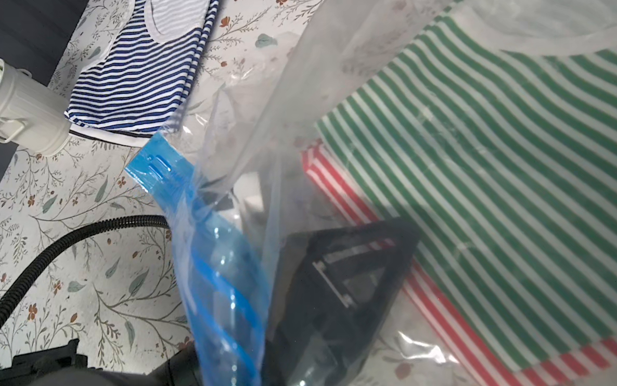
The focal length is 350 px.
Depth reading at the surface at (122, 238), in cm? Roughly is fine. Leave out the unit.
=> 38
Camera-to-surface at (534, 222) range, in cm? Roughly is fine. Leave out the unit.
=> 20
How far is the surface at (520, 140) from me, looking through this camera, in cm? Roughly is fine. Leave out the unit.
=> 20
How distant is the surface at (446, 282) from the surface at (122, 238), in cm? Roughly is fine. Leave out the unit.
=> 33
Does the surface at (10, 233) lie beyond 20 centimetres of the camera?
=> Yes
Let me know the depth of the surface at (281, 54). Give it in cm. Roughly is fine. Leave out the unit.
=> 37
